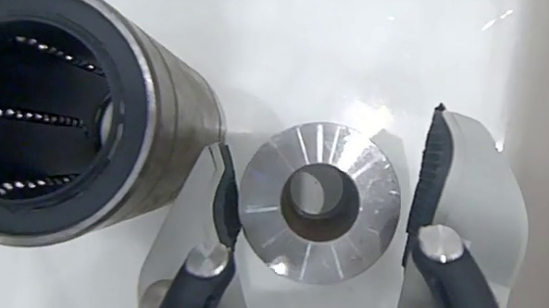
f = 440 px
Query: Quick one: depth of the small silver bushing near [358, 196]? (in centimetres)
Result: 10.3 cm
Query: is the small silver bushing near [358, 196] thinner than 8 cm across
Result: Yep
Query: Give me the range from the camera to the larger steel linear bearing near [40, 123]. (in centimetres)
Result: 11.0 cm
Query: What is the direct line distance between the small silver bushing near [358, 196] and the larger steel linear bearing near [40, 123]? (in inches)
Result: 3.2 in
